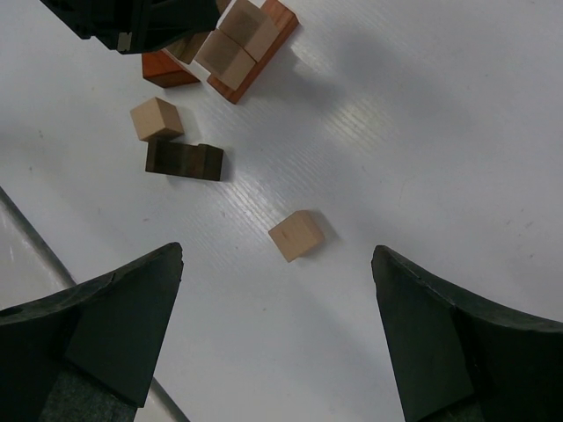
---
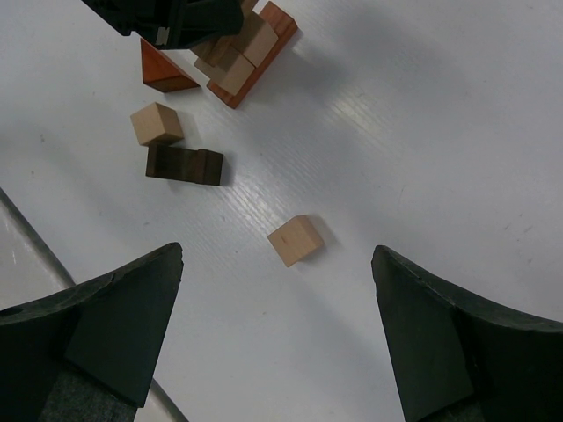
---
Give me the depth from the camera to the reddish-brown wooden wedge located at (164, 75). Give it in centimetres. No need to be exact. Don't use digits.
thirty centimetres
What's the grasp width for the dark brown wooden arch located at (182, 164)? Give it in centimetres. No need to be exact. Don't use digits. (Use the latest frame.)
three centimetres
